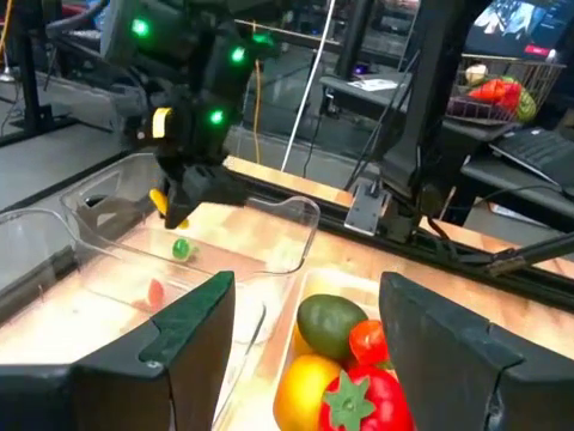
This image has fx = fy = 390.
What's the camera's distance to pixel <354, 195> in m? Just the number. Answer: 0.735
Which has the larger distance to the camera, pixel <2, 151> or pixel <572, 321>? Answer: pixel <2, 151>
which one is more distant pixel <434, 135> or pixel <81, 107> Answer: pixel <81, 107>
Tell me which of pixel <439, 55> and pixel <425, 153> is more distant from the lens. Answer: pixel <425, 153>
Give the 3D distance separating pixel <354, 195> and pixel <434, 135>. In m, please. Just the number. Answer: 0.233
